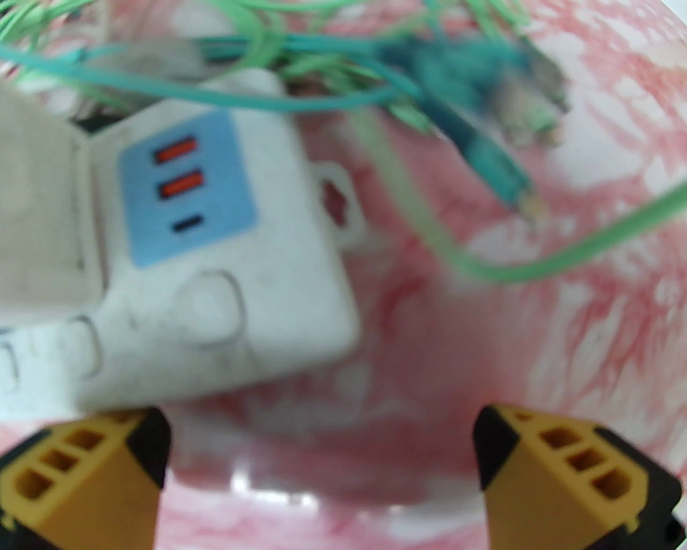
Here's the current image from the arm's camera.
[request] Guess how far the blue USB panel at (188, 198) is from the lens. I need it in centimetres. Answer in JSON.
[reply] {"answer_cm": 7.7}
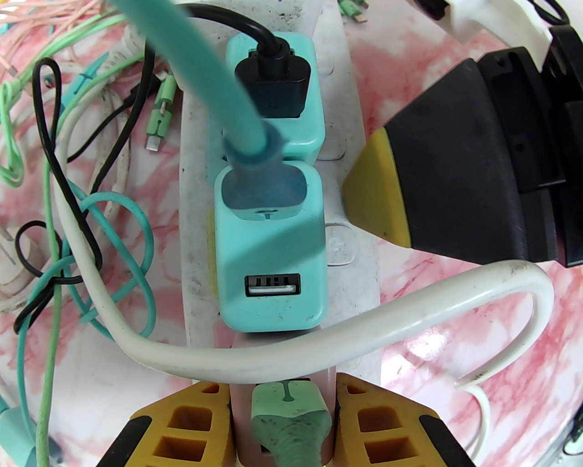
[request] Guess how far the white power strip at (196, 228) is from the lens. I need it in centimetres. Answer in JSON.
[reply] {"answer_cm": 11.3}
